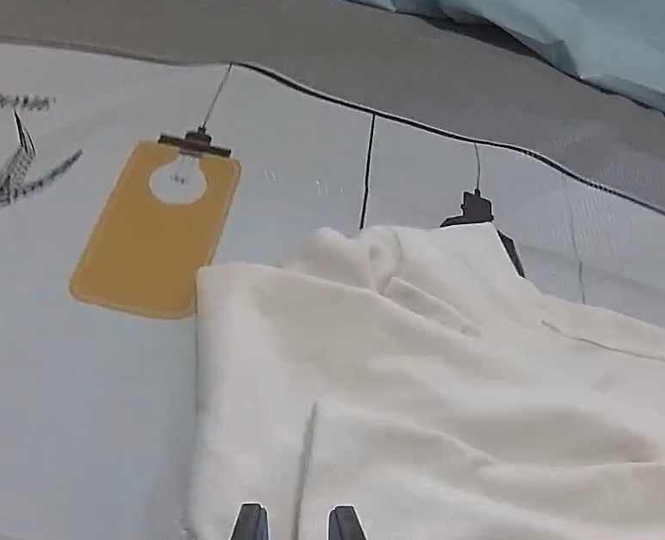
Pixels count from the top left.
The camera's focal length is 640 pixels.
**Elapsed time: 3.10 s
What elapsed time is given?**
3.10 s

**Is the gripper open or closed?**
The gripper is open, with a gap between its two fingertips.

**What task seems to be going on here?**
Probably folding or handling clothing.

**how far away is the white garment at column 531, row 425 from the camera in this shot**
263 mm

**What's the depth to the spot at column 26, row 426?**
209 mm

**Depth estimate for the spot at column 352, row 295, please.**
283 mm

**Between the spot at column 435, row 490 and the spot at column 382, row 215, which is further from where the shot was taken?**
the spot at column 382, row 215

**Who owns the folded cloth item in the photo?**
Can't tell from the photo.

